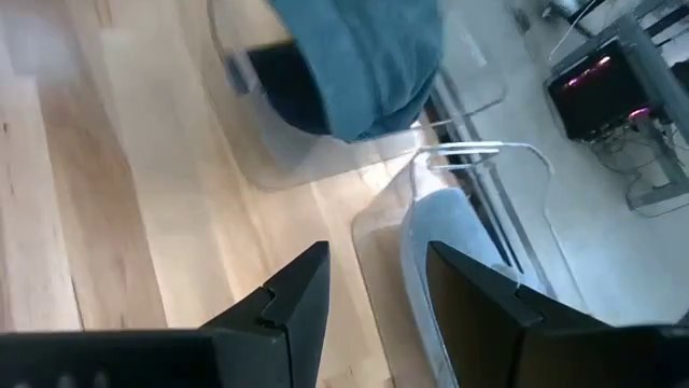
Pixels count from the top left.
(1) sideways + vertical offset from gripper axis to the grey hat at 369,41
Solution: 0.1 in right, 2.8 in up
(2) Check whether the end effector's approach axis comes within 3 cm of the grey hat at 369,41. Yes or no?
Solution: no
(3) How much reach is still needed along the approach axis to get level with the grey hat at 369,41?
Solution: 7.6 in
